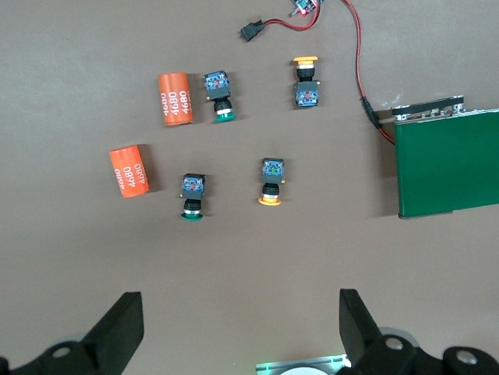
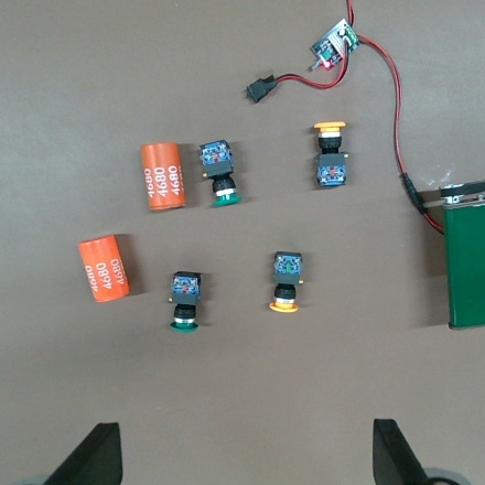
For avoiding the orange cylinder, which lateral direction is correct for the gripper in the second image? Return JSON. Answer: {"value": "right"}
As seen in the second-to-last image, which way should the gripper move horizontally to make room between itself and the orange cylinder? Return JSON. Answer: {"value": "right"}
